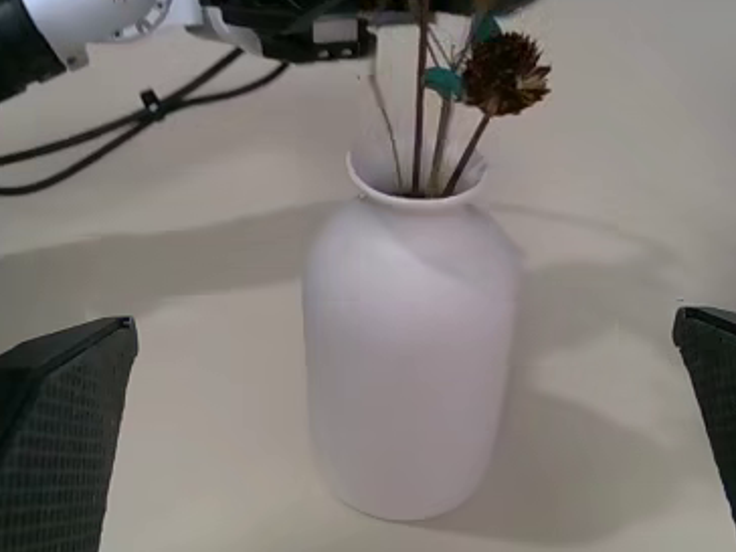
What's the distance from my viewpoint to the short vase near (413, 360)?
The scene depth at the short vase near (413, 360) is 0.256 m.
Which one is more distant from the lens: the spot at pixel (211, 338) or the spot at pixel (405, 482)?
From the camera's viewpoint, the farther of the spot at pixel (211, 338) and the spot at pixel (405, 482) is the spot at pixel (211, 338).
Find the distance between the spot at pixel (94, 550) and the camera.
From the lens, the spot at pixel (94, 550) is about 0.085 m away.
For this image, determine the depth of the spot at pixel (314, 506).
Measured from the camera, the spot at pixel (314, 506) is 0.310 m away.
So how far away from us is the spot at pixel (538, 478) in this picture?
From where the picture was taken, the spot at pixel (538, 478) is about 0.323 m away.
